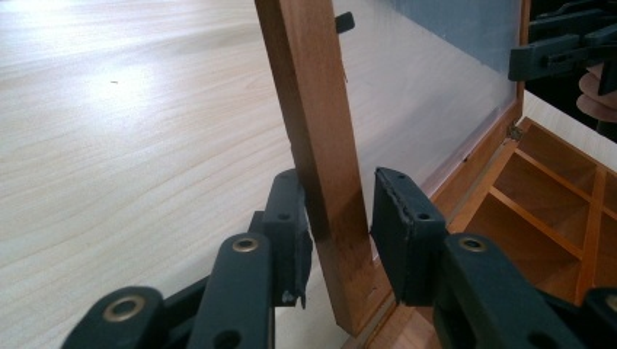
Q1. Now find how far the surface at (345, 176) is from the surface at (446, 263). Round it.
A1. 3 cm

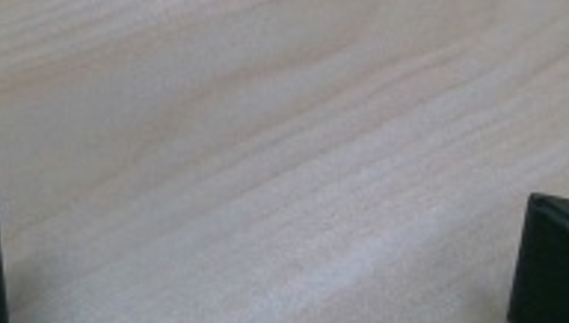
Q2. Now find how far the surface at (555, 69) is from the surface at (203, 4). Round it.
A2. 7 cm

